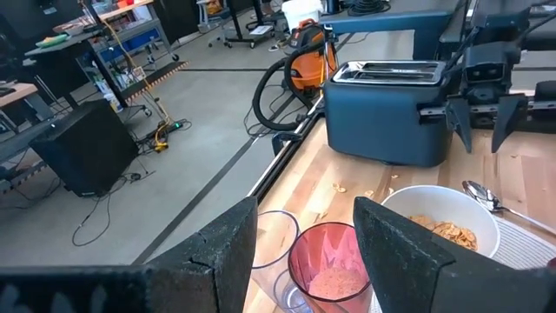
Wrist camera up/down from the tool axis toward the tumbler @ 325,261 - down
L/R of the tumbler @ 325,261 w.r.t. gripper - right
remaining stroke from fingertips to the tumbler @ 325,261 - 183 millimeters
